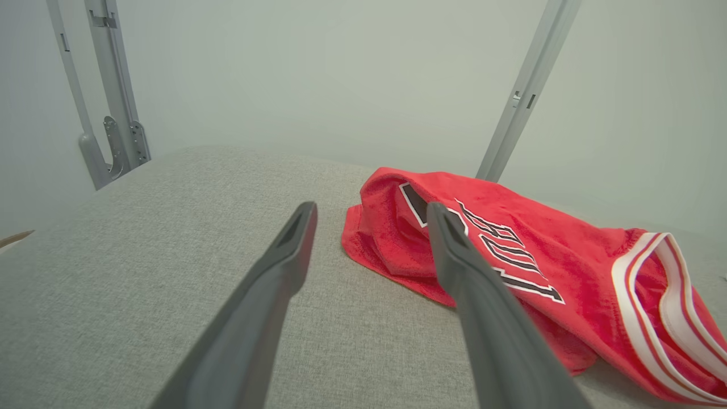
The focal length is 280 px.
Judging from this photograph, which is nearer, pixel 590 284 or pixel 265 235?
pixel 590 284

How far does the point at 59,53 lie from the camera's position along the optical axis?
52.5 centimetres

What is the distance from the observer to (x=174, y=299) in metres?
0.208

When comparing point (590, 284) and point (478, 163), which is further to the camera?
point (478, 163)

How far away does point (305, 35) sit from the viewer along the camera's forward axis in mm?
629

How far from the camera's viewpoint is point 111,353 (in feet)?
0.563

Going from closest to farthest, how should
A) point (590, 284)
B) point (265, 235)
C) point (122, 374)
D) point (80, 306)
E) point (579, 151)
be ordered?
1. point (122, 374)
2. point (80, 306)
3. point (590, 284)
4. point (265, 235)
5. point (579, 151)

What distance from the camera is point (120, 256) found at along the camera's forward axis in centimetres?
23.3

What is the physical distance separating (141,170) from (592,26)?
907 millimetres

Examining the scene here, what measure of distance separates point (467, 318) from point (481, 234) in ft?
0.549

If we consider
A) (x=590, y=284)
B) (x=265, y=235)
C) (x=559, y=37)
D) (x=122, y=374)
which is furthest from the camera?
(x=559, y=37)

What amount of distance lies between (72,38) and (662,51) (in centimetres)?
131.4

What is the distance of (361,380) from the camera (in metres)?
0.185

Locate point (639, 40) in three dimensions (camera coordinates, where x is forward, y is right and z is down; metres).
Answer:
(0.593, 0.629, -0.353)

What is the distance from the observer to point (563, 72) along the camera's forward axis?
2.099 ft

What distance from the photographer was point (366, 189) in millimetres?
259

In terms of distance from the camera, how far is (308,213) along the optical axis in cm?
9.6

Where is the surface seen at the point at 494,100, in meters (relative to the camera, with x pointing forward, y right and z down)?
(0.678, 0.325, -0.235)

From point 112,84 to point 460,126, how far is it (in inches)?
35.54

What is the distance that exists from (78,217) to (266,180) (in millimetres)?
195

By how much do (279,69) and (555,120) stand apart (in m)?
0.705

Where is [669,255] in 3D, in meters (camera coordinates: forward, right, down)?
(0.244, 0.286, 0.056)

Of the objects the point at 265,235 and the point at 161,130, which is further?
the point at 161,130
